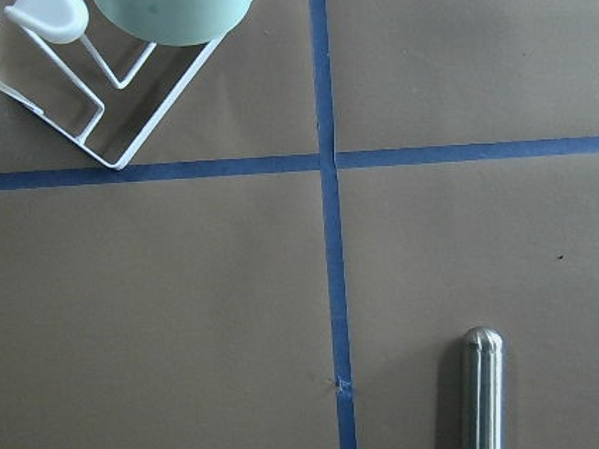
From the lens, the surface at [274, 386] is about 381 mm away.
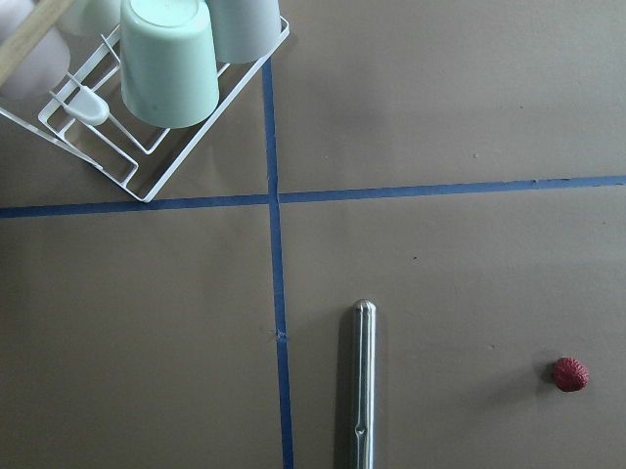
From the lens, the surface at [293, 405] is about 431 mm away.
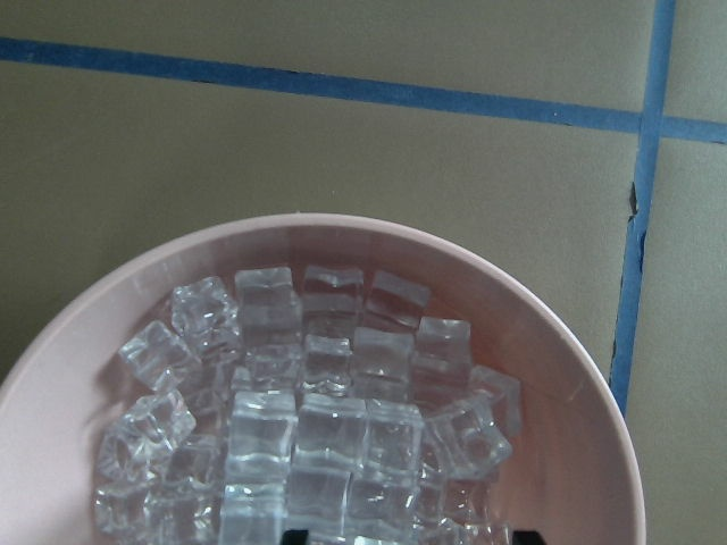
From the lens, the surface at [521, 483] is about 212 mm away.
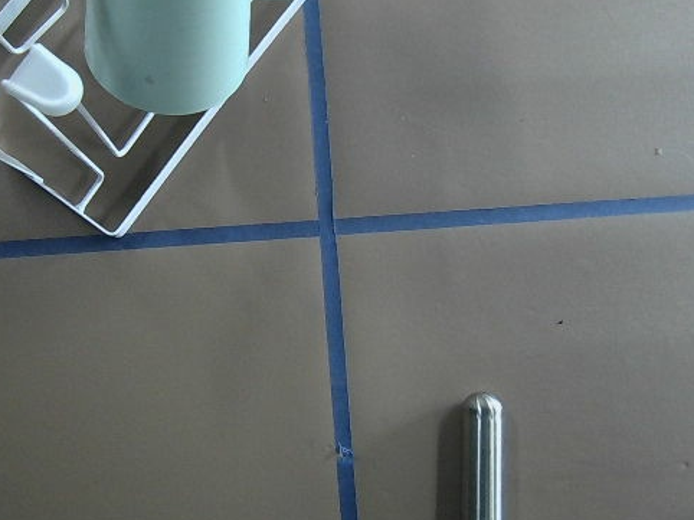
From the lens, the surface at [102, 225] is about 382 mm away.
